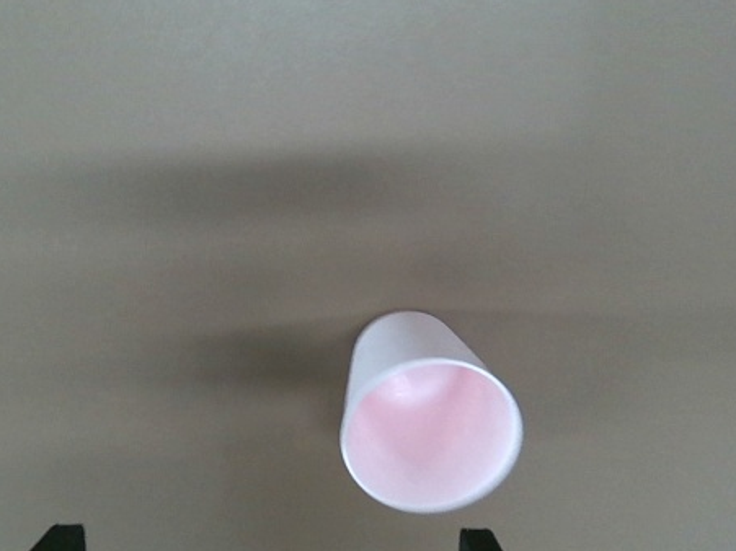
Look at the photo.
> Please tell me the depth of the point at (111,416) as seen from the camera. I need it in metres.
Around 0.337 metres
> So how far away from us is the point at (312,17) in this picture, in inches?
Around 11.3 inches
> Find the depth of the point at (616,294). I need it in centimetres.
Around 34.3 centimetres
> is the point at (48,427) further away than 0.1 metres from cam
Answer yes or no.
Yes
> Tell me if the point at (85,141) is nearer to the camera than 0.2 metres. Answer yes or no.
No
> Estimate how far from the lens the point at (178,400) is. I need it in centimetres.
Around 33.8 centimetres
